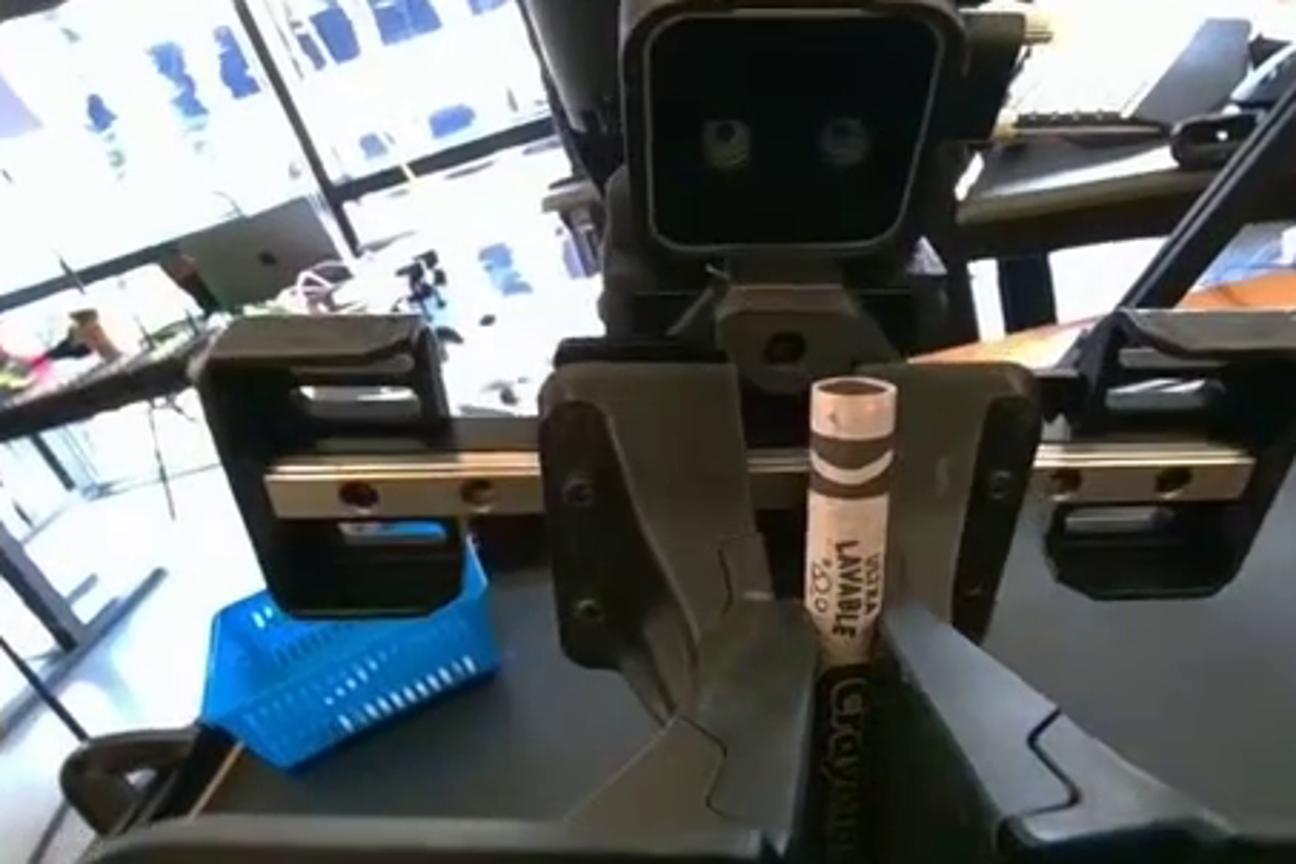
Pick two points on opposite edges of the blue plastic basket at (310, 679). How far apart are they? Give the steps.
Real size ~ 15.4 cm
Opposite edges: (203, 695), (491, 635)
Size in pixels = sqrt((491 - 203)**2 + (695 - 635)**2) = 294 px
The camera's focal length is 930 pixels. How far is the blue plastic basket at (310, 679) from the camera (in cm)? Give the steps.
Depth = focal length * real size / size in pixels = 930 * 15.4 / 294 = 48.7 cm
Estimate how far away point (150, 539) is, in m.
3.21
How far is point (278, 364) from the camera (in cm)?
14.0
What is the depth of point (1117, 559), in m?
0.17
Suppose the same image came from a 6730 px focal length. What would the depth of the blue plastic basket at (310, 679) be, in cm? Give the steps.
Depth = focal length * real size / size in pixels = 6730 * 15.4 / 294 = 352.5 cm
